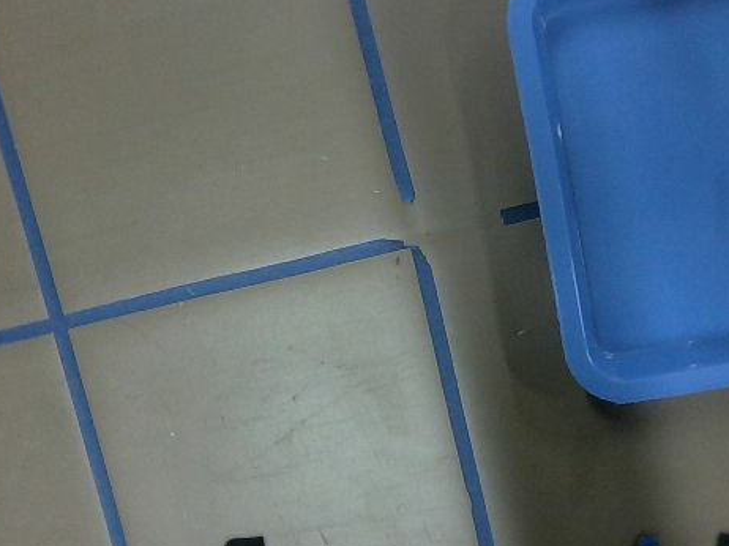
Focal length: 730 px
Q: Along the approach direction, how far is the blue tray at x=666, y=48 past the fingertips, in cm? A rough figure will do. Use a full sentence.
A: Along the tool axis, the blue tray sits beyond the tool tip by 31 cm.
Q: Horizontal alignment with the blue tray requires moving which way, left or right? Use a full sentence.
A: Relative to the gripper, the blue tray is on the right.
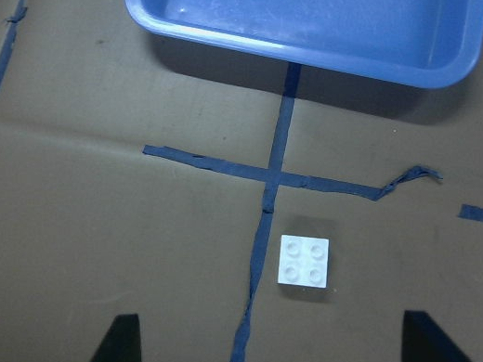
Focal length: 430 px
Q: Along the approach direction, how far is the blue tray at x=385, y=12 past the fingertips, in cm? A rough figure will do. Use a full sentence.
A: Along the tool axis, the blue tray sits beyond the tool tip by 20 cm.
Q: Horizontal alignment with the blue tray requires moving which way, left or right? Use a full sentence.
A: Relative to the gripper, the blue tray is on the right.
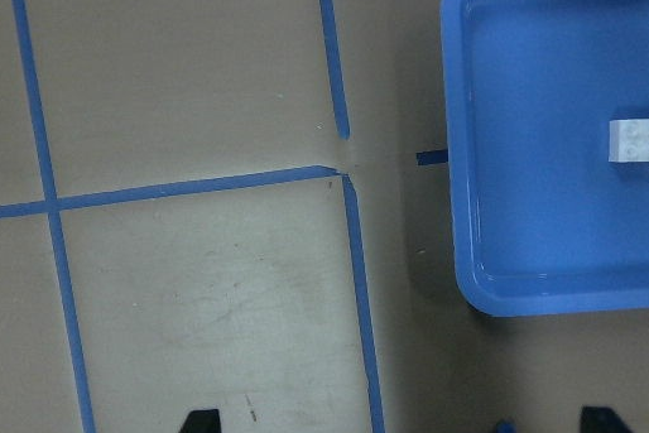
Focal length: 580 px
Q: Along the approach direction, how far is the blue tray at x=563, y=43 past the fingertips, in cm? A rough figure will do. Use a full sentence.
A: Along the tool axis, the blue tray sits beyond the tool tip by 31 cm.
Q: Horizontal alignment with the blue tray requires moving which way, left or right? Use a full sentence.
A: Relative to the gripper, the blue tray is on the right.
